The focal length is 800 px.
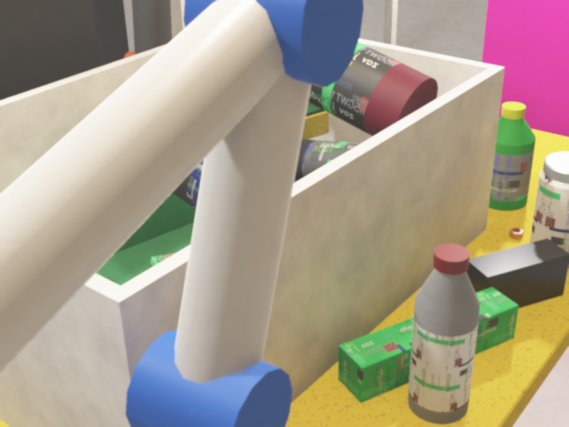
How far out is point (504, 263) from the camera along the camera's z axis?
879 millimetres

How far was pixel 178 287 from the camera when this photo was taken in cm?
58.7

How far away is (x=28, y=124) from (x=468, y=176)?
0.513 metres

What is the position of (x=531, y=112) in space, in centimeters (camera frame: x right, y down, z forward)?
(61.6, -25.1, 200.7)

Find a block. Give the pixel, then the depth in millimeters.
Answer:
[523,272], 875 millimeters

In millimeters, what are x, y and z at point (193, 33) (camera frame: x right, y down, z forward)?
(-46, -92, 412)

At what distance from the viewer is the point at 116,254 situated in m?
1.007

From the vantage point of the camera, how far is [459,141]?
908mm

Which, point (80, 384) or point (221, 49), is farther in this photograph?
point (80, 384)

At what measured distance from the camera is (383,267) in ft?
2.779

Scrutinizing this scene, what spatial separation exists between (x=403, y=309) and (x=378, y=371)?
0.154 m

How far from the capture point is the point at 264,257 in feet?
1.535

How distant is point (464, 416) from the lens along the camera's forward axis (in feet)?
2.462

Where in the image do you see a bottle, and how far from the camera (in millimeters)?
[444, 339], 696 millimeters

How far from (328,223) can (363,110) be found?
20.4cm

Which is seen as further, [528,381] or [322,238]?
[528,381]

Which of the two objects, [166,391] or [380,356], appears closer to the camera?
[166,391]

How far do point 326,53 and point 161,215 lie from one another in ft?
2.047

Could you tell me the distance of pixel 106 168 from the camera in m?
0.358

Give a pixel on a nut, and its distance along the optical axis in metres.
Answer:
[516,233], 1.028 metres
